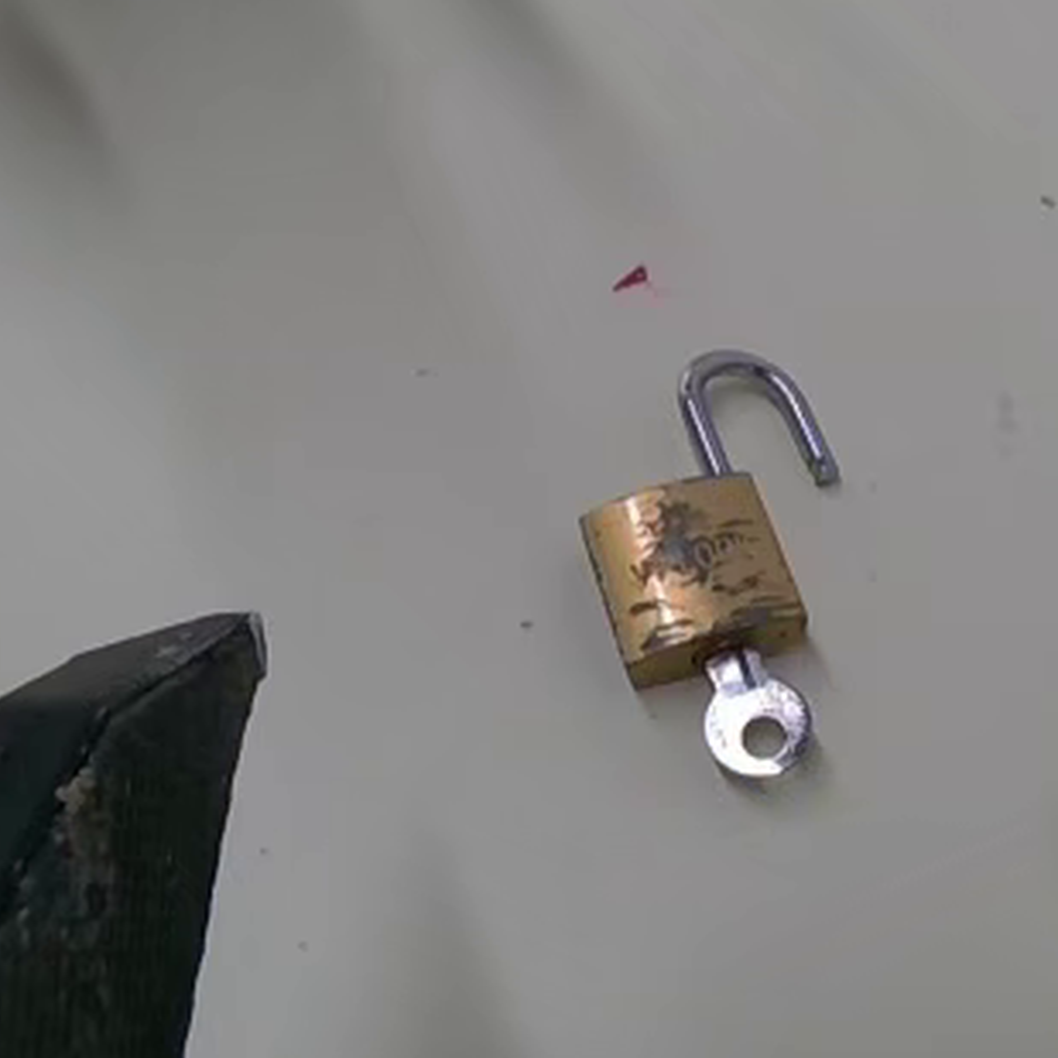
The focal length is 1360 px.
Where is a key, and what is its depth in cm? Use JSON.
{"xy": [748, 720], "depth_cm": 17.4}
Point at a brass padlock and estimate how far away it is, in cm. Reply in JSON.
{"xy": [693, 583], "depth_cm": 17.3}
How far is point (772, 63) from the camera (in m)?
0.25
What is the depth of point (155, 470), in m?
0.20
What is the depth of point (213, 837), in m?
0.09
